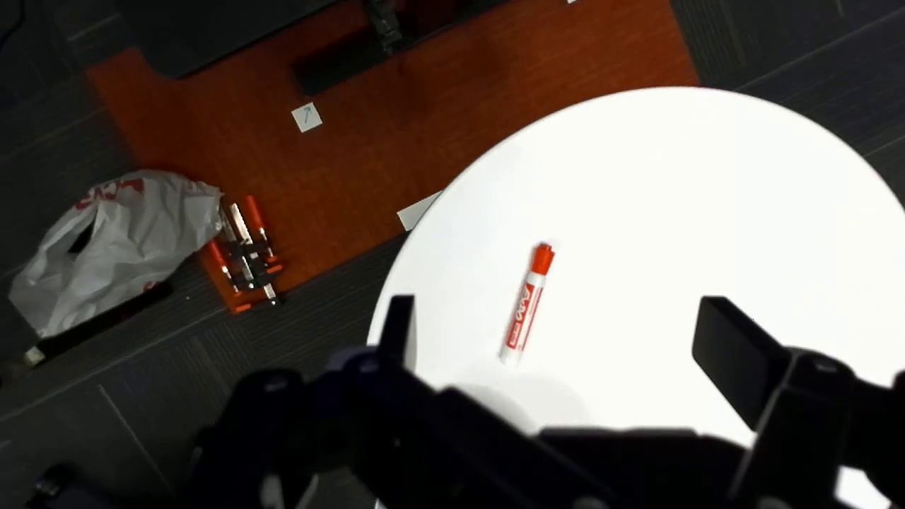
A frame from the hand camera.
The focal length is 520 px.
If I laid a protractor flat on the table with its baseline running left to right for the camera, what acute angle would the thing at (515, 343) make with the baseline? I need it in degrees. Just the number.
73
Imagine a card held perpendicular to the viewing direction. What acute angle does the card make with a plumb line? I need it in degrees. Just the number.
78
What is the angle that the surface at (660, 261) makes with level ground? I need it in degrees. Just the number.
0
